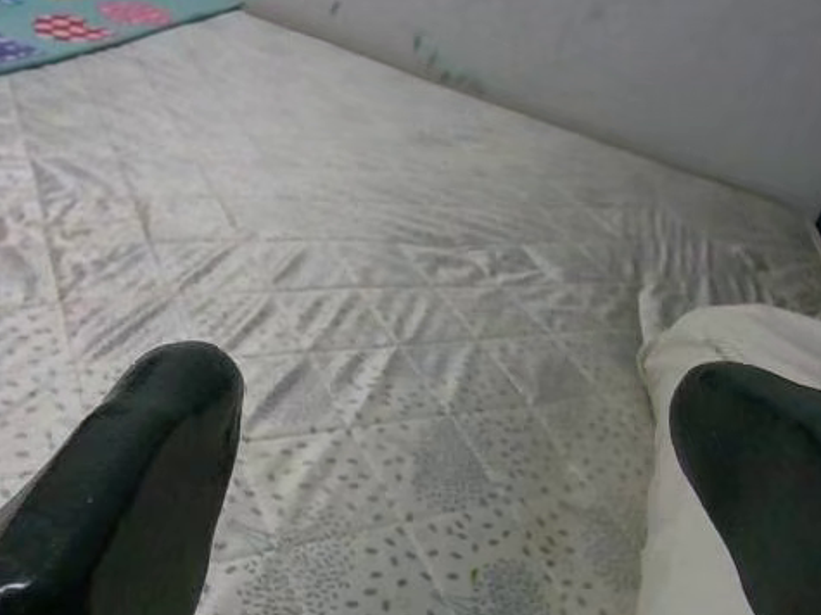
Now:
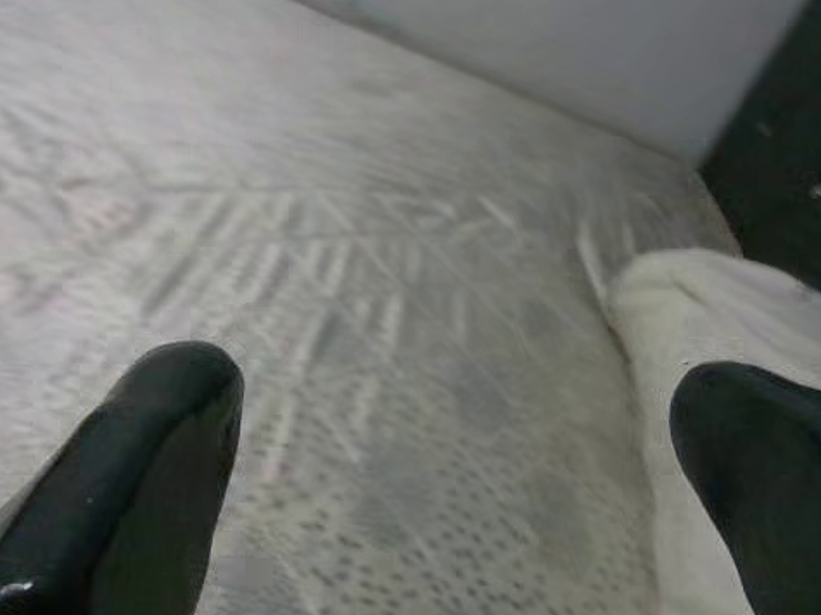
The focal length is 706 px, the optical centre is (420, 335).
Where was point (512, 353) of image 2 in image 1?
[509, 418]
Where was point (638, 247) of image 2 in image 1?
[711, 303]
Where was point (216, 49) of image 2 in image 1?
[275, 108]
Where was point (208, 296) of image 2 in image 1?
[168, 343]
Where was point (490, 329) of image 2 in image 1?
[489, 390]
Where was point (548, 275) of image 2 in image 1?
[585, 333]
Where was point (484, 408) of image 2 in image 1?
[451, 479]
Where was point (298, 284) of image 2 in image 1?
[273, 334]
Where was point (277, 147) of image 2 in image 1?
[303, 198]
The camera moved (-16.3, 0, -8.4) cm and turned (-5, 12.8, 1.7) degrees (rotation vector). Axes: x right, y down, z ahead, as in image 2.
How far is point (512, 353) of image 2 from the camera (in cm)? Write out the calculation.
Match in image 1: (509, 418)
Lens distortion: small
Without the rotation = (509, 418) rotated by (5, -12.8, -1.7) degrees = (352, 355)
Shift in x = 352 - 512 = -160 px
Pixels from centre = 352 - 420 = -68 px
Depth = (focal length · move right - pixels from centre · move ahead) / shift = (706 · (-16.3) - (-68) · (-8.4)) / (-160) = (-11507.8 - 571.2) / (-160) = -12079 / (-160) = 75.5 cm
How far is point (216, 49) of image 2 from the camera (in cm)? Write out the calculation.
Match in image 1: (275, 108)
Lens distortion: small
Without the rotation = (275, 108) rotated by (5, -12.8, -1.7) degrees = (82, 24)
Shift in x = 82 - 216 = -134 px
Pixels from centre = 82 - 420 = -338 px
Depth = (focal length · move right - pixels from centre · move ahead) / shift = (706 · (-16.3) - (-338) · (-8.4)) / (-134) = (-11507.8 - 2839.2) / (-134) = -14347 / (-134) = 107.1 cm
